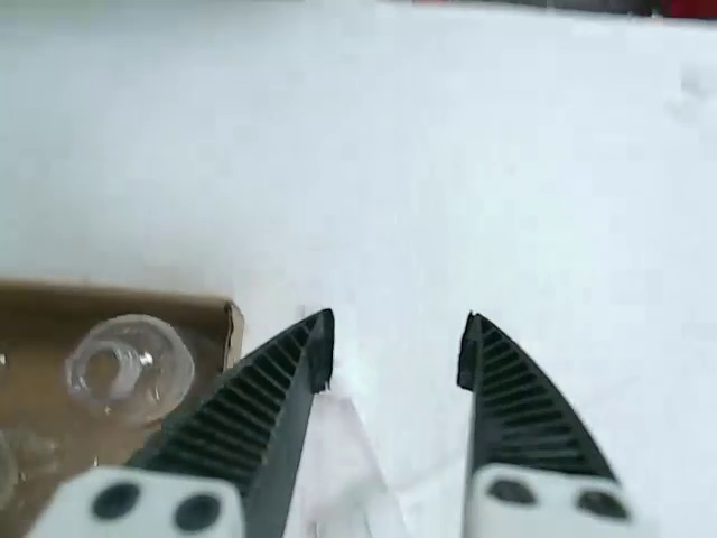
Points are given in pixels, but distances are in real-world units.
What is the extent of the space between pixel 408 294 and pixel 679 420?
0.582 feet

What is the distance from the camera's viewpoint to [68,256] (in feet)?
1.015

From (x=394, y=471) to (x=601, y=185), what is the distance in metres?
0.247

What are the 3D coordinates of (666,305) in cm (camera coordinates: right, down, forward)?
(19.5, 2.4, 33.2)

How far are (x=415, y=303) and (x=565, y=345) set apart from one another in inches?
3.79

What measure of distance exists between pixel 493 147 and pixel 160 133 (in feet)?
0.774

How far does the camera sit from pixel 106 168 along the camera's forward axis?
0.335 meters

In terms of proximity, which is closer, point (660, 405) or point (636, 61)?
point (660, 405)

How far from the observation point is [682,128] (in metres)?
0.400

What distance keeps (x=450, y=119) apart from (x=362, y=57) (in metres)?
0.088

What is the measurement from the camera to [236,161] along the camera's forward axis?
346mm

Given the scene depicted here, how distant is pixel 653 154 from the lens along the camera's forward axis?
0.383m

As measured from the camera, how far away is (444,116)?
1.243 feet

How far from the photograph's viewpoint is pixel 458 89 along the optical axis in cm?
39.2

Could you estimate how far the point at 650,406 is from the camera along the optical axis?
30.4cm

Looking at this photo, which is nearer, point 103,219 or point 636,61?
point 103,219

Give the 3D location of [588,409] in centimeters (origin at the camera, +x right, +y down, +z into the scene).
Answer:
(13.4, 8.5, 30.6)

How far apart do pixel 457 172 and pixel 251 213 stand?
0.147 metres

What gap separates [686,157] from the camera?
38.7 centimetres

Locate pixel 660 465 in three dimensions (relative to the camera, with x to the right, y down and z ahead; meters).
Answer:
(0.168, 0.112, 0.289)
